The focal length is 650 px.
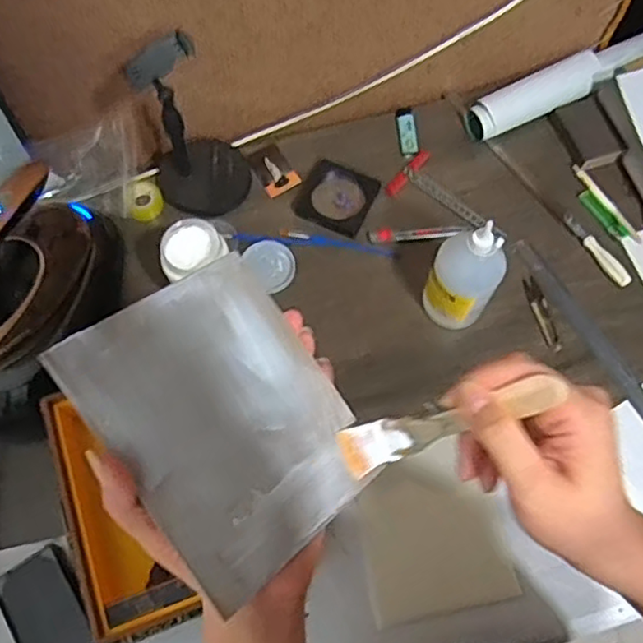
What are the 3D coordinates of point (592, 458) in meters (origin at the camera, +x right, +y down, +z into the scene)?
(0.133, 0.067, 0.318)

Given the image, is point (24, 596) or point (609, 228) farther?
point (609, 228)

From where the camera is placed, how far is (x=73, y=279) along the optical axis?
0.779 meters

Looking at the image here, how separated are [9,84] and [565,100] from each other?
0.744m

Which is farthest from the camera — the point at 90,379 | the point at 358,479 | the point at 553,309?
the point at 553,309

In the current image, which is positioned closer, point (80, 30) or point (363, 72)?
point (80, 30)

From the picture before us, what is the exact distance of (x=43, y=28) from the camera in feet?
2.442

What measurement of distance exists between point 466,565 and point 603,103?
0.665 m

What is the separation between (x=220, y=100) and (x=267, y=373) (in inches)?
24.31

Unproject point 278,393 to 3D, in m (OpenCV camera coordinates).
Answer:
(-0.026, 0.043, 0.385)

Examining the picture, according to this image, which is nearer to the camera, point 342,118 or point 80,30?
point 80,30

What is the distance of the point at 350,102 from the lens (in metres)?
0.941

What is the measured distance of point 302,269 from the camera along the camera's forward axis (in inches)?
33.77

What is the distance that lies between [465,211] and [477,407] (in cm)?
60.1

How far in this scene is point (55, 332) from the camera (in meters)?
0.747

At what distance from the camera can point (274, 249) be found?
85.8cm

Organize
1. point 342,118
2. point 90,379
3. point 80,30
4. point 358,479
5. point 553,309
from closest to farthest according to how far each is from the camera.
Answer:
point 90,379 < point 358,479 < point 80,30 < point 553,309 < point 342,118

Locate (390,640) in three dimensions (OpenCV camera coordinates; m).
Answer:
(0.075, 0.345, 0.701)

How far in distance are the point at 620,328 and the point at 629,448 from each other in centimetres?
15.2

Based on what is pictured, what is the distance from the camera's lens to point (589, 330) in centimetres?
81.8

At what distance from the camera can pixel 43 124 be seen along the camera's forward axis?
0.866 m

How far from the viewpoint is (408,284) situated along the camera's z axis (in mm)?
849

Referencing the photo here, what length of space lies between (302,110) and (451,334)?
15.42 inches
